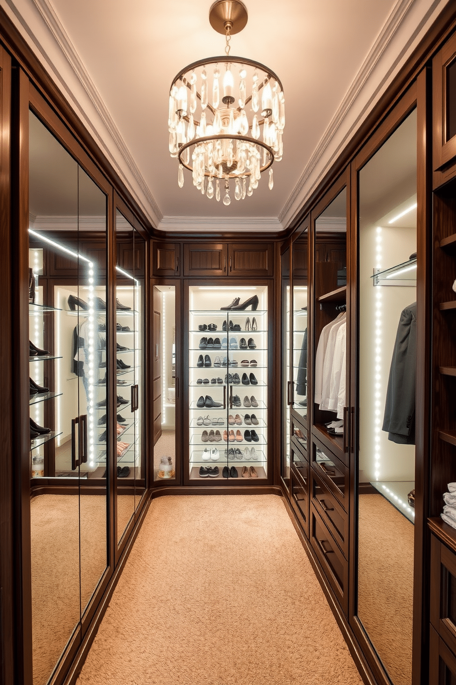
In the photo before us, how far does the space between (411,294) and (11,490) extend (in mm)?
1620

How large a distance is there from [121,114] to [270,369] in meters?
2.64

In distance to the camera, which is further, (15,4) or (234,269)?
(234,269)

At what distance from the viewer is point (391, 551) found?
160cm

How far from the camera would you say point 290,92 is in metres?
1.88

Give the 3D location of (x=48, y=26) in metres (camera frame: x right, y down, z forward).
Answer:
(-0.66, -1.16, 1.39)

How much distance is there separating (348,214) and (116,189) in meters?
1.52

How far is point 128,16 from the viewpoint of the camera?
141cm

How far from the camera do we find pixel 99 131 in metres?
2.05

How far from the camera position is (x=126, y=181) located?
8.82 feet

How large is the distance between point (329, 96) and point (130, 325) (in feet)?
6.57

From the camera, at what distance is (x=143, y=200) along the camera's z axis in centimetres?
318

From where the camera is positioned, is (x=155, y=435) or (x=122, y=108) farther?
(x=155, y=435)

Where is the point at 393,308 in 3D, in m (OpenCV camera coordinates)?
(0.73, -0.15, 1.67)

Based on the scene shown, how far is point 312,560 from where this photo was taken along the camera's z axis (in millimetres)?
2668

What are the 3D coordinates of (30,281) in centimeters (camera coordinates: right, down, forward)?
(-72, -23, 138)

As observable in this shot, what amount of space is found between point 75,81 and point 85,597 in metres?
2.51

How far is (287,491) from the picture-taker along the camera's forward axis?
11.9ft

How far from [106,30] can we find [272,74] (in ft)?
2.34

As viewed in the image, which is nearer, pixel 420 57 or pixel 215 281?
pixel 420 57

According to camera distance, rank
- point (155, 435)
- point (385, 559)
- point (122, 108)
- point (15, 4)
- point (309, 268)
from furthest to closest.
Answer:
point (155, 435), point (309, 268), point (122, 108), point (385, 559), point (15, 4)

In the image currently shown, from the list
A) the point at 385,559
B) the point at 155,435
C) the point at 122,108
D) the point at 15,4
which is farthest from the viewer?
the point at 155,435

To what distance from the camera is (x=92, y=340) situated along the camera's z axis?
2.05 meters
